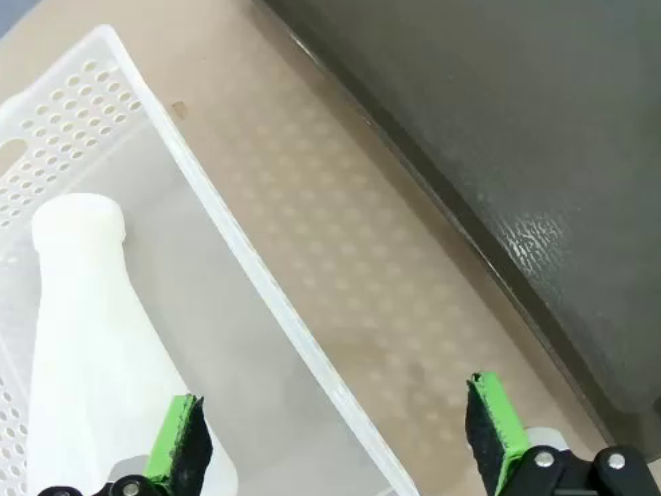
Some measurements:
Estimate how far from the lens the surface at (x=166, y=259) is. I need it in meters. approx. 0.266 m
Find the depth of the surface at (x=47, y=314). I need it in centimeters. approx. 20.8 cm
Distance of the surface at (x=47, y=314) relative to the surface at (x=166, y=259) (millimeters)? approx. 78 mm
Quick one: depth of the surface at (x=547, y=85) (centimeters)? approx. 24.9 cm
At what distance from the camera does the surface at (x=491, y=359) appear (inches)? approx. 9.4 in
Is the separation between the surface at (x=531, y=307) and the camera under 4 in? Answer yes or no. no
